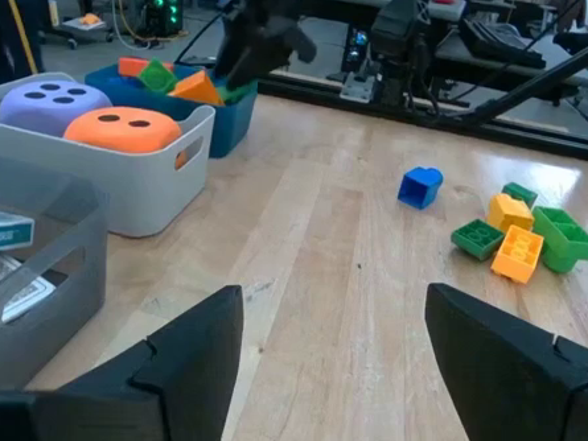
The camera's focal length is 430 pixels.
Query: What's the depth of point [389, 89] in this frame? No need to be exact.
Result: ~28 inches
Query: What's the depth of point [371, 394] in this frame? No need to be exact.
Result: ~11 inches
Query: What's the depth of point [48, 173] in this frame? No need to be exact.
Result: ~12 inches
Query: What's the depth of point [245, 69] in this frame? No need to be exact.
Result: ~19 inches
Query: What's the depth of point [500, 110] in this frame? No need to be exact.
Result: ~28 inches
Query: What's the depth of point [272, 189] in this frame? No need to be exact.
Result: ~19 inches
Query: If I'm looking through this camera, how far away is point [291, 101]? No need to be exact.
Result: ~28 inches
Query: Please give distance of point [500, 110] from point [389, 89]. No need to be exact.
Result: ~7 inches
